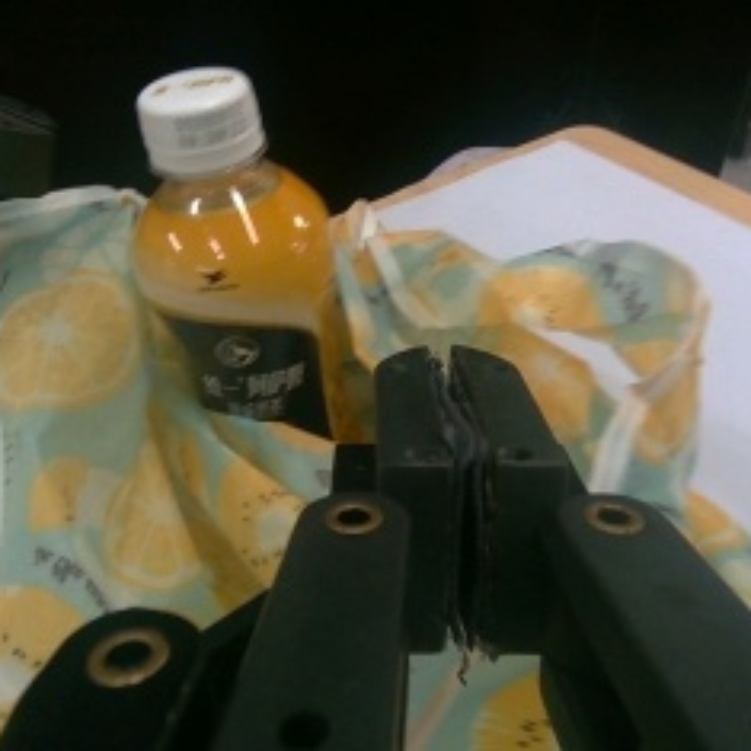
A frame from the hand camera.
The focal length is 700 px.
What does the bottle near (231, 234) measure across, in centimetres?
5.7 centimetres
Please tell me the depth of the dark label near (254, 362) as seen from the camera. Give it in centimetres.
21.0 centimetres
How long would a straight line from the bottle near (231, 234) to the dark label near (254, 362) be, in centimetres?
4.0 centimetres
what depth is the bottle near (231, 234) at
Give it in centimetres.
19.1 centimetres
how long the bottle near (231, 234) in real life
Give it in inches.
3.9 inches
